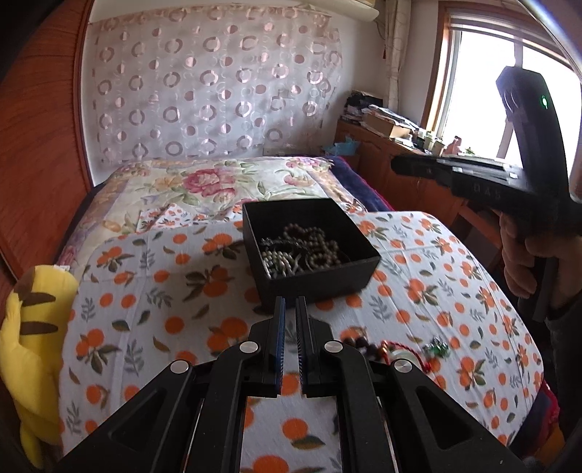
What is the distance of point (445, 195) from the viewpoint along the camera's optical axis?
115.1 centimetres

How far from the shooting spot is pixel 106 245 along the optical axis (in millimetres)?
259

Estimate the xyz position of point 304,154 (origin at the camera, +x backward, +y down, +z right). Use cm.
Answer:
(-211.9, -93.9, 14.0)

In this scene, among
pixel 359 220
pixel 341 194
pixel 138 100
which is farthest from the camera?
pixel 138 100

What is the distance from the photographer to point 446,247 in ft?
1.193

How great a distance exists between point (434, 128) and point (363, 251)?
2.052 m

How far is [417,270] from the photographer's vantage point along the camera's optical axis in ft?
0.996

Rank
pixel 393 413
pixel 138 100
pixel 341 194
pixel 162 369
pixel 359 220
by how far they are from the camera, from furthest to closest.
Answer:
pixel 138 100 → pixel 341 194 → pixel 359 220 → pixel 162 369 → pixel 393 413

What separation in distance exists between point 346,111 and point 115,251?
2332 mm

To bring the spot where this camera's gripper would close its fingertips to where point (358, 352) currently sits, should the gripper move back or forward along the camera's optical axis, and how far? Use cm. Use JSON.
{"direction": "back", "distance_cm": 5.7}

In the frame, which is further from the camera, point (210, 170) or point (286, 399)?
point (210, 170)

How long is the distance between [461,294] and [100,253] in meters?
0.560

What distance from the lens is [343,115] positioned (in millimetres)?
1977

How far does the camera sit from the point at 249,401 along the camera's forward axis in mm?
154

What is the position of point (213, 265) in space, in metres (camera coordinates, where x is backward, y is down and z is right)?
(-0.265, 0.022, -0.096)

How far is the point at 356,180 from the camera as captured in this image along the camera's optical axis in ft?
4.034

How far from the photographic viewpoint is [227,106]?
1604mm

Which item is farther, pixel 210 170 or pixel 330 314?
pixel 210 170

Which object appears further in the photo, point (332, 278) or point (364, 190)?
point (364, 190)

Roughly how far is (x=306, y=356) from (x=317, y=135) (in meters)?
2.283

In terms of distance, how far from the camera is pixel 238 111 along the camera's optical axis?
5.476 feet

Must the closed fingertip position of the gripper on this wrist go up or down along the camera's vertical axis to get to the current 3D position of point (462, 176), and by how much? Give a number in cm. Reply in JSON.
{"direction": "up", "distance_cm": 7.9}

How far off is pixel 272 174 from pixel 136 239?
37.47 inches

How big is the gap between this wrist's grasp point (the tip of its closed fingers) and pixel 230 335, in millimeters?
104

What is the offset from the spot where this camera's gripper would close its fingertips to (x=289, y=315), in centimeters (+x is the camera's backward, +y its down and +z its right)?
(-9.3, 3.5, -0.1)

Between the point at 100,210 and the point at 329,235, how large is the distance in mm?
882

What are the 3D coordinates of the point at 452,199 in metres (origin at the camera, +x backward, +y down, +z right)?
(-1.107, -0.297, 1.005)
